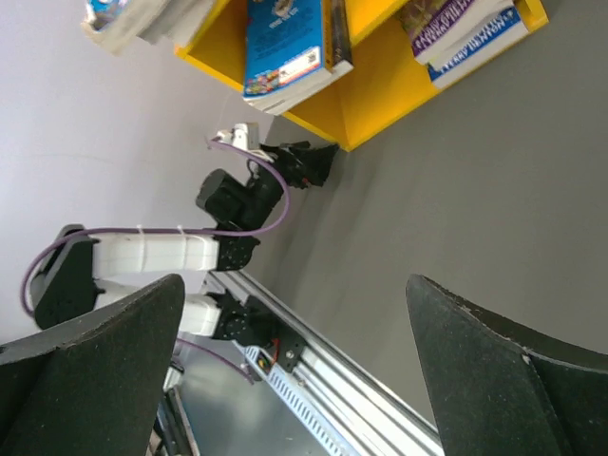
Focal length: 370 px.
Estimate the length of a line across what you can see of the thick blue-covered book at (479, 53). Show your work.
True size ≈ 4.0 cm
Edges: (470, 39), (485, 62)
Size in the image = √((485 - 470)² + (62 - 39)²) = 27 px
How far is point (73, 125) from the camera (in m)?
0.703
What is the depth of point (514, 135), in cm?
48.2
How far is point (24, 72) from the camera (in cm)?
63.7
